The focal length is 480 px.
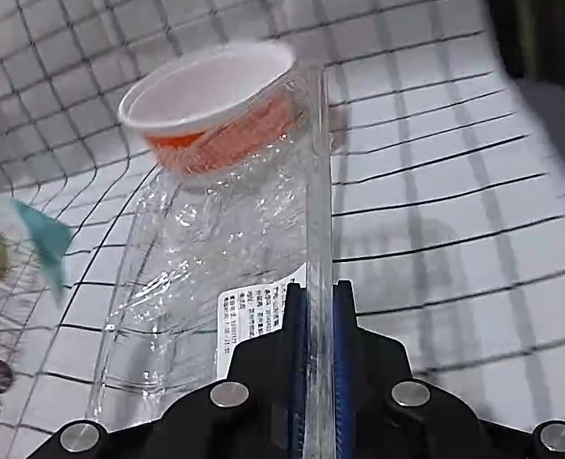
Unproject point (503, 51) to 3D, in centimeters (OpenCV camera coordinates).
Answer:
(20.0, -15.9, 38.3)

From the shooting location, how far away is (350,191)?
322 mm

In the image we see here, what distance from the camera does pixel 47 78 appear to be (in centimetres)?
43.5

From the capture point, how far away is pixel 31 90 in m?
0.442

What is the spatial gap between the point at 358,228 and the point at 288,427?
223 mm

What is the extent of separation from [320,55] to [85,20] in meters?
0.228

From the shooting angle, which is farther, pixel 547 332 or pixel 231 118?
pixel 231 118

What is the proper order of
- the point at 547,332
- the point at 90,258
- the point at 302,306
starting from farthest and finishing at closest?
the point at 90,258
the point at 547,332
the point at 302,306

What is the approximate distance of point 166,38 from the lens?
0.414 meters

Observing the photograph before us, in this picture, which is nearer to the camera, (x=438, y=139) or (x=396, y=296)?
(x=396, y=296)

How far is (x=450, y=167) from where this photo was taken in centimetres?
30.2

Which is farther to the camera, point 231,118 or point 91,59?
point 91,59

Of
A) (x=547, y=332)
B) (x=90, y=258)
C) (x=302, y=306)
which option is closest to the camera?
(x=302, y=306)

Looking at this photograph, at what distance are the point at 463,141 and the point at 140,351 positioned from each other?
0.254 meters

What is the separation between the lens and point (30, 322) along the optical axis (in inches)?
12.58

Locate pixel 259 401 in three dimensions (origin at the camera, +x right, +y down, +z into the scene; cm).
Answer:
(-0.4, 3.1, 8.3)

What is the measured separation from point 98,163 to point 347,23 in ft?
1.000

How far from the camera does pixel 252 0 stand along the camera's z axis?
1.260ft

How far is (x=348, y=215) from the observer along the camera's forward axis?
1.000ft

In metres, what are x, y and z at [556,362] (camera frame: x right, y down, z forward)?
(0.118, 0.061, 0.182)

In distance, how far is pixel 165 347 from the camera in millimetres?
270

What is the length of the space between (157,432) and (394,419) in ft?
0.130

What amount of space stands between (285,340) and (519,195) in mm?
214
